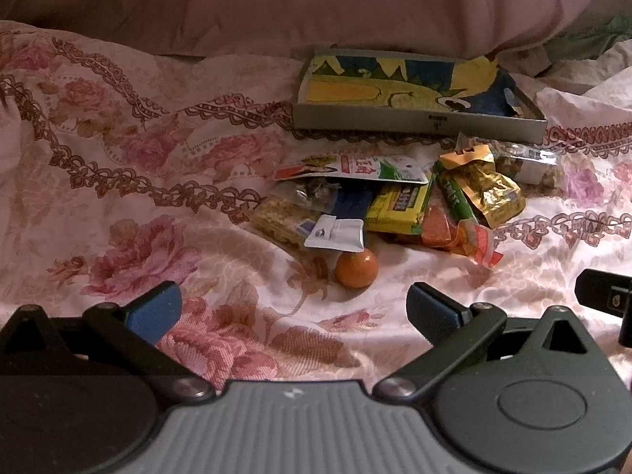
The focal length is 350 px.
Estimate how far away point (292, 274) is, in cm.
27.4
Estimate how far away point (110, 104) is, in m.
0.455
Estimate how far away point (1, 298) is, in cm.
26.1
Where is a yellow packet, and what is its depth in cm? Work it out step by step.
Location: (397, 211)
Endpoints: (372, 202), (425, 208)
Size in the image = √((425 - 372)² + (208 - 202)²) = 53 px
Real size ≈ 4.9 cm
Distance = focal length × real size / size in the image = 350 × 4.9 / 53 = 32.4 cm
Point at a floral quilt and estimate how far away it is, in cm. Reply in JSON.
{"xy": [119, 171], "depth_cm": 41.3}
